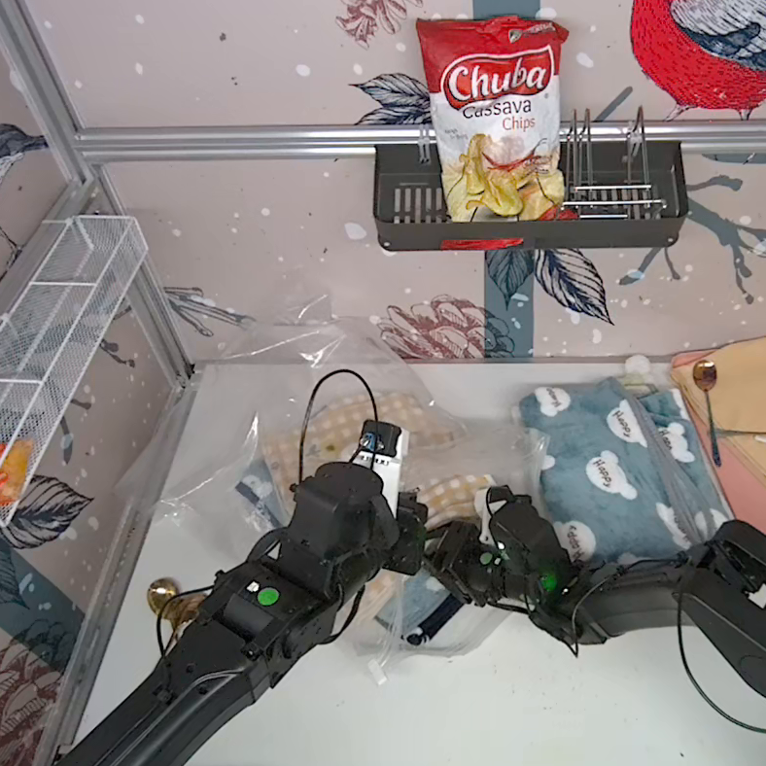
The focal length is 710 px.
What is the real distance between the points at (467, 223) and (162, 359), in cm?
64.5
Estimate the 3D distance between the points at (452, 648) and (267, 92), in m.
0.757
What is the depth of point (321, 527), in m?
0.552
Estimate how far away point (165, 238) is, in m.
1.088
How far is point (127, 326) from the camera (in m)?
1.134
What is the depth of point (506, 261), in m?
1.158
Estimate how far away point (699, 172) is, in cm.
102.4
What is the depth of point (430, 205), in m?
0.958
